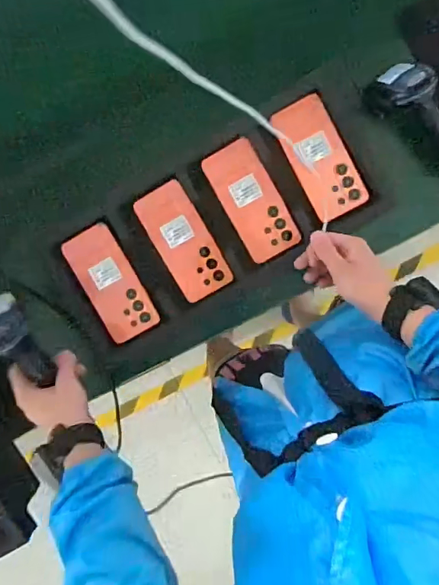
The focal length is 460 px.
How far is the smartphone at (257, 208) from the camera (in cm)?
65.9
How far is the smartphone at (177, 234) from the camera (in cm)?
67.1
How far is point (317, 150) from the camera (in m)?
0.65
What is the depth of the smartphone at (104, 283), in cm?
67.5
